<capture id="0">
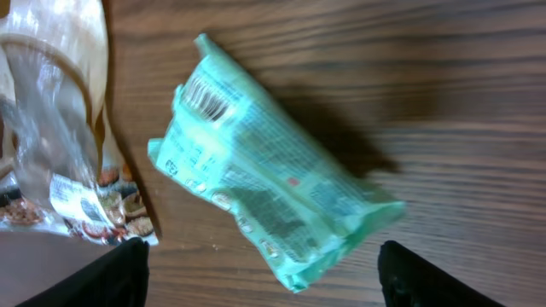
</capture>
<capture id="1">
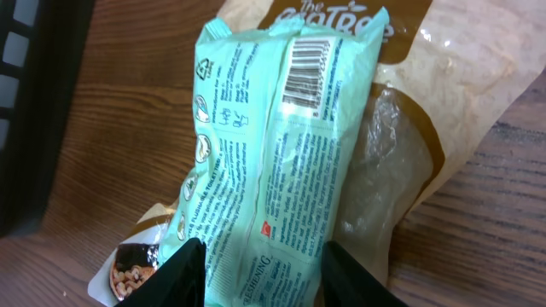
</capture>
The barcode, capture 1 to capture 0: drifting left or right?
Left.
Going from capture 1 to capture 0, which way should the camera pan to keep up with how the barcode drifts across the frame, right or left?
Left.
